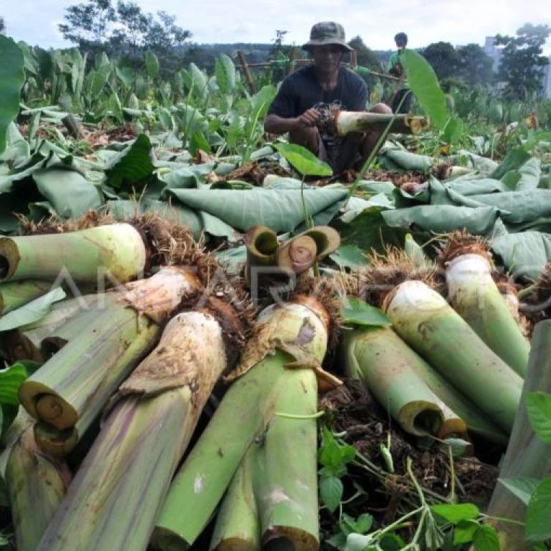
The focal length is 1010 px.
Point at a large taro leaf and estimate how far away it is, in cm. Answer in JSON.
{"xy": [264, 206], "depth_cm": 399.3}
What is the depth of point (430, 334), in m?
3.13
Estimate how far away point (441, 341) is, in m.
3.11
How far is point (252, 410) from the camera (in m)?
2.81
